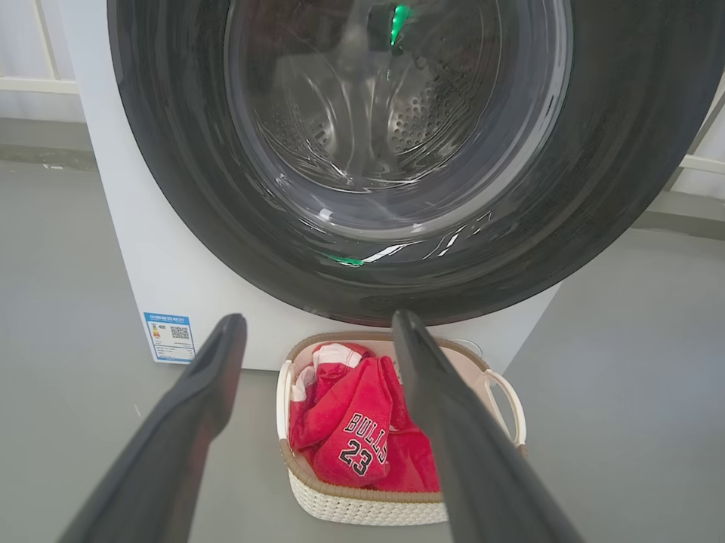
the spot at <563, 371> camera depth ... 30 inches
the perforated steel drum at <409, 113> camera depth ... 16 inches
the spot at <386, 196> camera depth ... 18 inches
